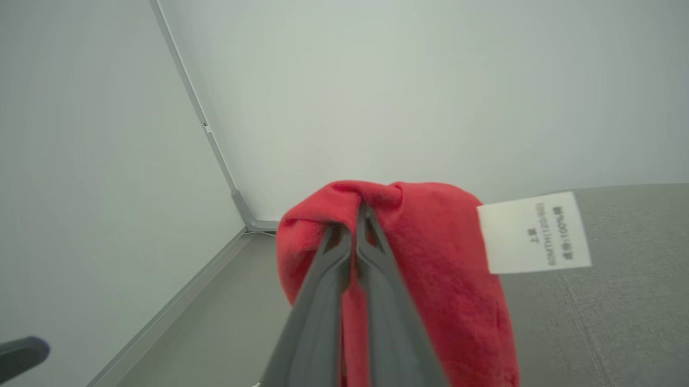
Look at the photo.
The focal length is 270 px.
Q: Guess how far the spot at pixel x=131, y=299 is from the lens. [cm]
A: 66.5 cm
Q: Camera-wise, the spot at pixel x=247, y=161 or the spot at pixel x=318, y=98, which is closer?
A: the spot at pixel x=318, y=98
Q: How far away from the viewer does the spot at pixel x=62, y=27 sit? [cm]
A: 52.6 cm
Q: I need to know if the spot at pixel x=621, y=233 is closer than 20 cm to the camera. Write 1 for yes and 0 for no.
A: 0
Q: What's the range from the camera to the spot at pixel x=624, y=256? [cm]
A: 29.0 cm
